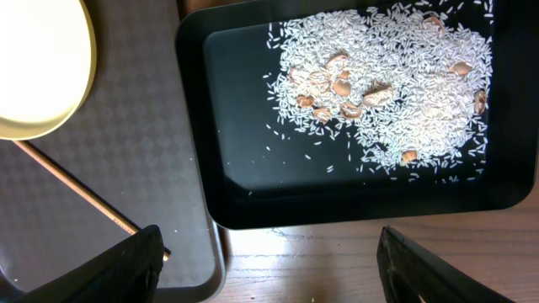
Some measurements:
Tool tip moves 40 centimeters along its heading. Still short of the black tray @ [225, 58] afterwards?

nope

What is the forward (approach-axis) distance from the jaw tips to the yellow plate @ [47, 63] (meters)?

0.201 meters

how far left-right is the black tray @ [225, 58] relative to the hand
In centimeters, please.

3.9 centimeters to the left

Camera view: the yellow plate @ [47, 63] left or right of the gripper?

left

